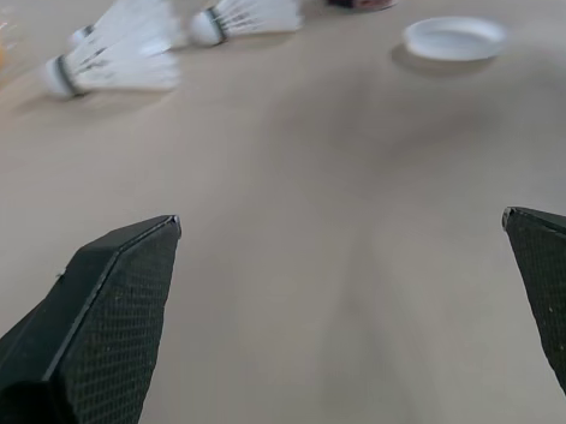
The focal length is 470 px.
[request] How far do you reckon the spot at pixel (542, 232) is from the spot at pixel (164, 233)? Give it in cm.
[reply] They're about 7.3 centimeters apart.
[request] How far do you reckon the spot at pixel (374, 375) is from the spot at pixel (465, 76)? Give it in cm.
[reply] They're about 22.3 centimeters apart.
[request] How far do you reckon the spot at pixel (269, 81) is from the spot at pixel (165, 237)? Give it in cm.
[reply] They're about 23.2 centimeters apart.
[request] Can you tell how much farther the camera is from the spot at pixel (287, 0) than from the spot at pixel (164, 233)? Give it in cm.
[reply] Roughly 26.2 centimeters farther from the camera.
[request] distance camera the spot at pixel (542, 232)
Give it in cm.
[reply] The spot at pixel (542, 232) sits about 8.5 centimeters away.
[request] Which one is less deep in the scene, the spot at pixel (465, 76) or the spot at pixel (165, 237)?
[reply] The spot at pixel (165, 237) is nearer the lens.
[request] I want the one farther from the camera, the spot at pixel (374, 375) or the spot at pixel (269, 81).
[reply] That's the spot at pixel (269, 81).
